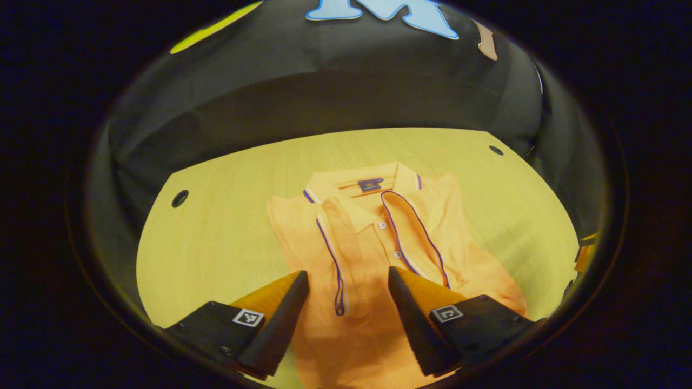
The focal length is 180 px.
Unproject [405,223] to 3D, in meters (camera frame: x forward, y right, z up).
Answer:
(0.198, 0.073, -0.034)

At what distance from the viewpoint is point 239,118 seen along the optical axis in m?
0.323

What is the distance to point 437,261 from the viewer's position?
0.523 feet

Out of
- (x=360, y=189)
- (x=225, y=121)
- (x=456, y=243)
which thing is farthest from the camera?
(x=225, y=121)

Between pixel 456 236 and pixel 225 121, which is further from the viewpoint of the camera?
pixel 225 121

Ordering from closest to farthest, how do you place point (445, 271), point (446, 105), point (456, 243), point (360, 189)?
point (445, 271), point (456, 243), point (360, 189), point (446, 105)

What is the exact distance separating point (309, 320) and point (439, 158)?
0.407m

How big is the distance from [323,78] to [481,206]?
17.29 inches

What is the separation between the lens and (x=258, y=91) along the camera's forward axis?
0.284 m

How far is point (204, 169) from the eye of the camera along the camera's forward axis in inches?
13.40

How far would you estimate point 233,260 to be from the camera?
18.0 cm

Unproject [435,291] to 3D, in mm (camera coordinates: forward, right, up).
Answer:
(91, 62, -73)

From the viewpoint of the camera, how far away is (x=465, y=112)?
0.412m

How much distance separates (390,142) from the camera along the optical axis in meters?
0.390

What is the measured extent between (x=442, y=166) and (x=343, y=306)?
1.113ft

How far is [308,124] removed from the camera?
1.295ft

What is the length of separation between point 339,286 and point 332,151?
0.302 m

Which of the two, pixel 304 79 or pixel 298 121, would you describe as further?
pixel 298 121

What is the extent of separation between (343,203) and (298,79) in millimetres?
330

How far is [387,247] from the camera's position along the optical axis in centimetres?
19.2

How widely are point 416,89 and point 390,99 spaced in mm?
85

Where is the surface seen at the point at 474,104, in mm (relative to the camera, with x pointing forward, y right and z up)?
(377, 442, 367)

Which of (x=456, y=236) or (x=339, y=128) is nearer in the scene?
(x=456, y=236)
